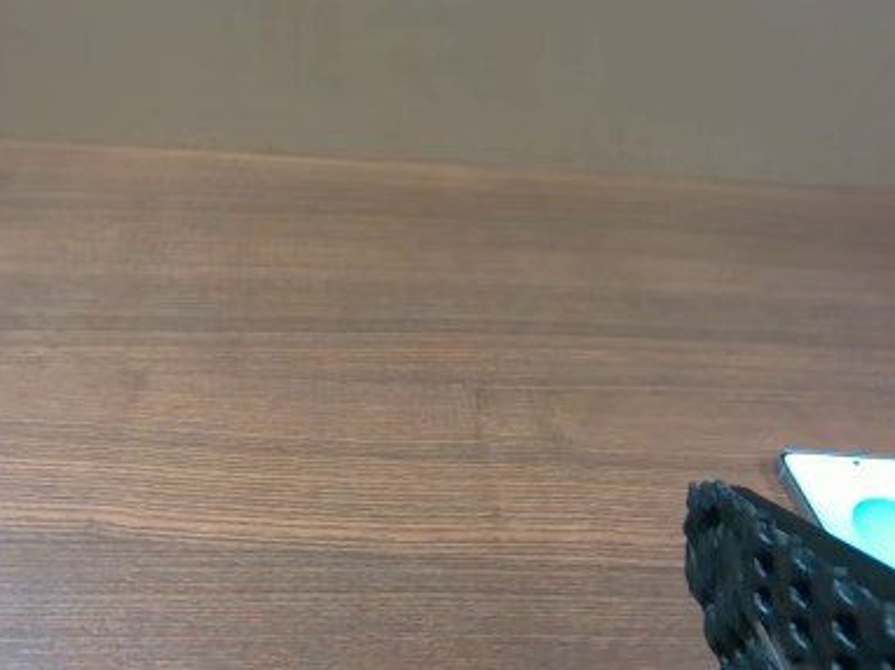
To bring the tool in line with the small rectangular smartphone, nudge it right.
The approach-axis offset between the TCP and the small rectangular smartphone is 17.4 centimetres.
